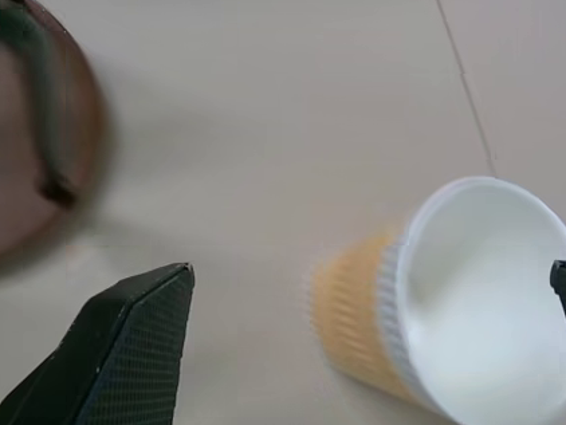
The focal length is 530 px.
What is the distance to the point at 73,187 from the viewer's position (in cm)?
19.6

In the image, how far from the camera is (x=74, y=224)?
19.5cm

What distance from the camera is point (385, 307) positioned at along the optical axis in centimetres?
15.1

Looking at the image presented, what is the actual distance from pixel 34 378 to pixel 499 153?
0.276m

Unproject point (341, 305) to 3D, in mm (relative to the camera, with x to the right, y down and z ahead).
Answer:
(21, 33, 187)

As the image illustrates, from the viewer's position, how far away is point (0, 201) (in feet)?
0.605

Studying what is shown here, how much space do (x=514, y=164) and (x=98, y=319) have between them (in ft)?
0.893

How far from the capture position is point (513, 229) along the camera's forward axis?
17.1 cm

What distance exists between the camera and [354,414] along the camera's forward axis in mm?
219

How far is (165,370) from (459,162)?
228 mm

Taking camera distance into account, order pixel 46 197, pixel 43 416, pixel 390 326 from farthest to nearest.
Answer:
pixel 46 197, pixel 390 326, pixel 43 416

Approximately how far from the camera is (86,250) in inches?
7.73

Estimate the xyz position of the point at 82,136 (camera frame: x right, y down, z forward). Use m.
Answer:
(-0.073, -0.028, 0.200)

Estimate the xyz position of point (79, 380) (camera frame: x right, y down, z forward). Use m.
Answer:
(-0.024, 0.020, 0.063)

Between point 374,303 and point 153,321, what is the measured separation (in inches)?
3.48

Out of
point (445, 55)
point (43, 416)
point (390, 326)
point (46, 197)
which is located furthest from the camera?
point (445, 55)

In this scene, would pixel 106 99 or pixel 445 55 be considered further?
pixel 445 55

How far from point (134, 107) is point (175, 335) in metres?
0.142

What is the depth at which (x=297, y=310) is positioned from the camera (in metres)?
0.222

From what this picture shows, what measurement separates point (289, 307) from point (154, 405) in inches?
5.63

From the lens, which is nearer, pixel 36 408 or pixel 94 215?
pixel 36 408

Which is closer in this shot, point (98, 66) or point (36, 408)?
point (36, 408)

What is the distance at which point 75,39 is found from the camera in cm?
20.8
